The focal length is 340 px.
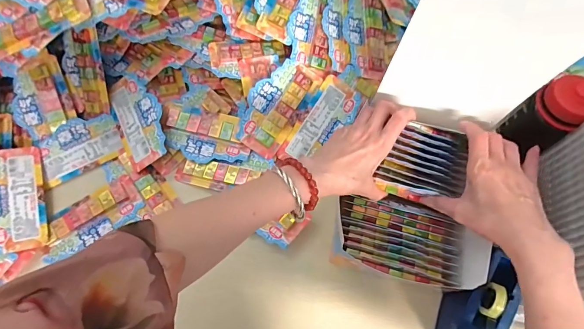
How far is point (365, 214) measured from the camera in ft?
1.480

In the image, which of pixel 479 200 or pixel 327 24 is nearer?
pixel 479 200

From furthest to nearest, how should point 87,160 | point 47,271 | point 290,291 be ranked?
point 87,160 → point 290,291 → point 47,271

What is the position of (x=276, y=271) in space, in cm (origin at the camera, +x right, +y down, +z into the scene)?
(-2.2, 14.6, 46.0)

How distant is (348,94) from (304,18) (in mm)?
134

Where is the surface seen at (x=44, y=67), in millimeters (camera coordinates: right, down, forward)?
(-362, -141, 494)

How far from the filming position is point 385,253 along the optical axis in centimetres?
42.7

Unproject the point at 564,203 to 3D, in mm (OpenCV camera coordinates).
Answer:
(289, 42, 368)

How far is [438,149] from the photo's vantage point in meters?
0.424

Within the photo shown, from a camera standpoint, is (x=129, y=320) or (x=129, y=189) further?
(x=129, y=189)

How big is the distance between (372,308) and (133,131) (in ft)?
1.368

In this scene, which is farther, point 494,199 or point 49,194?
point 49,194

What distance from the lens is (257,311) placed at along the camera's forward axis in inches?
17.58

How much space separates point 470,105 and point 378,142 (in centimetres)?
13.1

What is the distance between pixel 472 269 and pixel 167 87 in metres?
0.485

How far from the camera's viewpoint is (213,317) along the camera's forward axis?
0.454 metres

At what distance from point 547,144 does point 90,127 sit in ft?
2.030

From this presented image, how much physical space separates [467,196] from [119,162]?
0.467 m

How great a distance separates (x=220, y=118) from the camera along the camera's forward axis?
0.510 m

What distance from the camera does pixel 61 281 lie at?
0.659ft

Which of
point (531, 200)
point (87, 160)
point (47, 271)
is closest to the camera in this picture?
point (47, 271)

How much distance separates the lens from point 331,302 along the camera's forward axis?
449 millimetres

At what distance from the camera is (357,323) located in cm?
44.0
